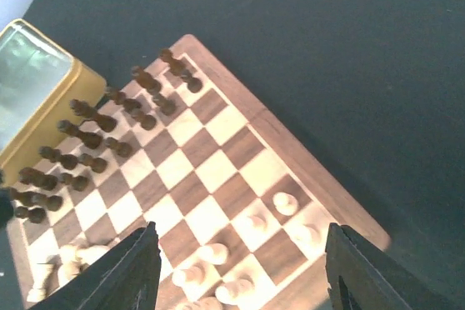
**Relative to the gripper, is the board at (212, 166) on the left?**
yes

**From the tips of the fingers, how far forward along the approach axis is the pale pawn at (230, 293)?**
around 7.1 centimetres

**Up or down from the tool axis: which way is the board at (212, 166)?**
down

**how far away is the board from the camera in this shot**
around 28.8 centimetres

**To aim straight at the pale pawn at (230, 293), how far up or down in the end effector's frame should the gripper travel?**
down 11.5 centimetres

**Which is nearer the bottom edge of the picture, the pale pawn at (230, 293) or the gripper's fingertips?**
the pale pawn at (230, 293)

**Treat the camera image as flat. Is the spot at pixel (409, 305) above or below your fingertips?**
below

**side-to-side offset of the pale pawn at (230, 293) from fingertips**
left 0.6 centimetres

